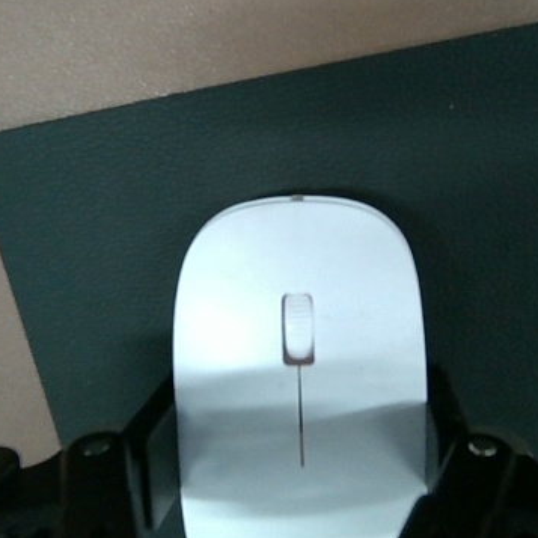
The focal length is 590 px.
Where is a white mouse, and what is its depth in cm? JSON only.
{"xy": [302, 368], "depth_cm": 12.8}
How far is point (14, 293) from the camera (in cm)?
15.2
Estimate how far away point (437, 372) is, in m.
0.151
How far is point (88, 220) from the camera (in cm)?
14.8
